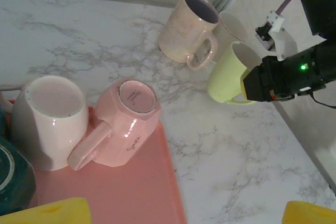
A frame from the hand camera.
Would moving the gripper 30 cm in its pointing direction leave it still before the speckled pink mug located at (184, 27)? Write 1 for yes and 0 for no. 1
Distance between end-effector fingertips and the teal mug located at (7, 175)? 15 cm.
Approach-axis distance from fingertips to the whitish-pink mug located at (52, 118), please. 13 cm.
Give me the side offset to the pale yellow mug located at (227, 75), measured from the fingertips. 7 cm right.
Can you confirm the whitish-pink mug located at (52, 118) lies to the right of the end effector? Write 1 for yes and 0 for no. 0
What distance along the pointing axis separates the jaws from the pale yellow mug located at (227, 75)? 37 cm.
